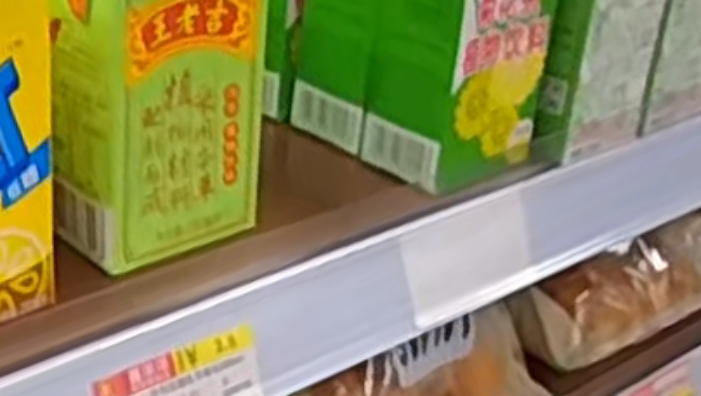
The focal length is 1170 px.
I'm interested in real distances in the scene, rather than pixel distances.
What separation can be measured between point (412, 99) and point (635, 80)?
4.67 inches

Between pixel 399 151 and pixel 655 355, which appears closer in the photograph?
pixel 399 151

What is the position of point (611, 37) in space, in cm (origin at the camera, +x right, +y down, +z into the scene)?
(10.8, -6.6, 51.1)

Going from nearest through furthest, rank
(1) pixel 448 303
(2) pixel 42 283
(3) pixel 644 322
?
(2) pixel 42 283 < (1) pixel 448 303 < (3) pixel 644 322

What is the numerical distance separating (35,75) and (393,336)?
183 millimetres

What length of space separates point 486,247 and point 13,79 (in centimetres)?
21.8

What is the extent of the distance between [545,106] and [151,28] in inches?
7.98

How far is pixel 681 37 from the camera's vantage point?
561mm

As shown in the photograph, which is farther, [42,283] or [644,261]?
[644,261]

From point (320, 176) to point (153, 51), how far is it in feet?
0.530

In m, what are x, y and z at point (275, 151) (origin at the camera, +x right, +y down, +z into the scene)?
(-0.035, -0.021, 0.540)

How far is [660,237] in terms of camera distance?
2.351 feet

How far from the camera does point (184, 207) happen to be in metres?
0.406

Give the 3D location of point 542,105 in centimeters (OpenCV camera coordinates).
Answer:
(8.0, -3.9, 51.2)

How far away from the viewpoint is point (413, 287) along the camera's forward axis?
1.472ft

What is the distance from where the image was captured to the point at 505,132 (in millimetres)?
501

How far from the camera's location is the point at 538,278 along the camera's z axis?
67.4 cm

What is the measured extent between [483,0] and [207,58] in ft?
0.396

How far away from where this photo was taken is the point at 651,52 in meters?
0.540

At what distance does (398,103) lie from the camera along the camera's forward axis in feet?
1.576

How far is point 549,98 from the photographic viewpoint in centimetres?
51.1

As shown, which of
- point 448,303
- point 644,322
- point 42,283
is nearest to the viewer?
point 42,283
